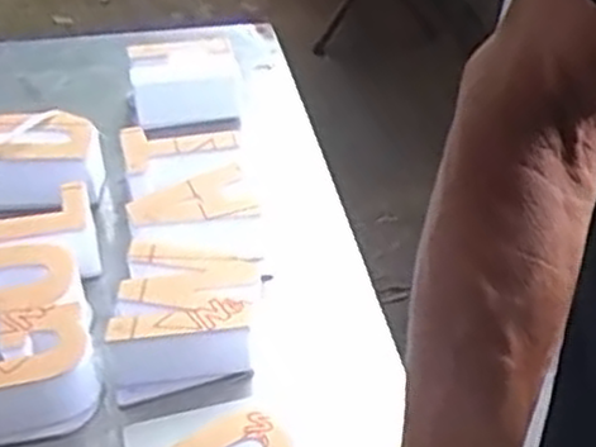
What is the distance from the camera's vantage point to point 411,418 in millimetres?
388

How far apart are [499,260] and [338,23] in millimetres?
2076

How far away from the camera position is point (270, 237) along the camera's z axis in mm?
655

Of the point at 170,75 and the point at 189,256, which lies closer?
the point at 189,256

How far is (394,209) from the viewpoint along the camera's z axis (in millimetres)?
1784

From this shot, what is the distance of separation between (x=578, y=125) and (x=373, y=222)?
4.563 feet

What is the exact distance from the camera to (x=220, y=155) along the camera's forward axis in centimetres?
68.3

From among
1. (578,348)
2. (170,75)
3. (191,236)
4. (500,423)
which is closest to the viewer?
(578,348)

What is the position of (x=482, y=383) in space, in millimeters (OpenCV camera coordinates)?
(78, 68, 381)

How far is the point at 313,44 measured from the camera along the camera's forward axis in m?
2.353

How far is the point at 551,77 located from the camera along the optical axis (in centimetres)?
36.8

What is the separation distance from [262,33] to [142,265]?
372mm

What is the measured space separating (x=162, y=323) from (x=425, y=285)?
213 millimetres

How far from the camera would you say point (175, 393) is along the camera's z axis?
57.8cm

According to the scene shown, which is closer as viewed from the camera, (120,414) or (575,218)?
(575,218)

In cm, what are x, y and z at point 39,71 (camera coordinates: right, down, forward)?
(-21.4, -12.7, 83.8)

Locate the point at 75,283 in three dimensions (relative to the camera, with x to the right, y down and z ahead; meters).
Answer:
(-0.135, 0.038, 0.596)

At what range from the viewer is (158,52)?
0.782 metres

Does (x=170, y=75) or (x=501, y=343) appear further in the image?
(x=170, y=75)

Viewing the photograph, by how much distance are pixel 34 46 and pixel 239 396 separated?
0.425 metres

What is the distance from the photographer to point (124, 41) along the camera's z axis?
892mm

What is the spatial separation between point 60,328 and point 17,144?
0.598 ft

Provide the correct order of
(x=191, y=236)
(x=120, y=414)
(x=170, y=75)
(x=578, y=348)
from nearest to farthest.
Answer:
(x=578, y=348)
(x=120, y=414)
(x=191, y=236)
(x=170, y=75)
